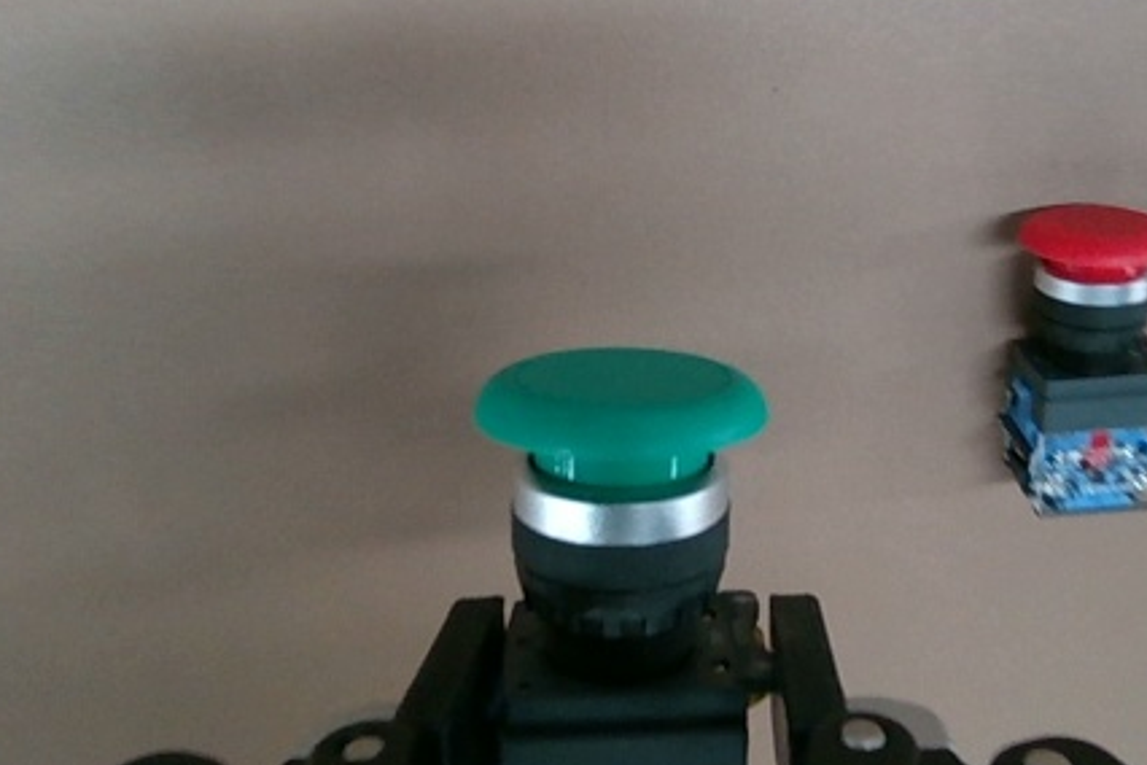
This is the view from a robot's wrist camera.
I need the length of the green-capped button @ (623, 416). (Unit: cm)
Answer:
3.8 centimetres.
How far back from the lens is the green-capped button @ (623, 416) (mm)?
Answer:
130 millimetres.
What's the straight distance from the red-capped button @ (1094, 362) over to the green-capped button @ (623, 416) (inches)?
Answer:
6.8 inches.
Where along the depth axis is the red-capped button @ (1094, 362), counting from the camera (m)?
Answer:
0.262 metres.
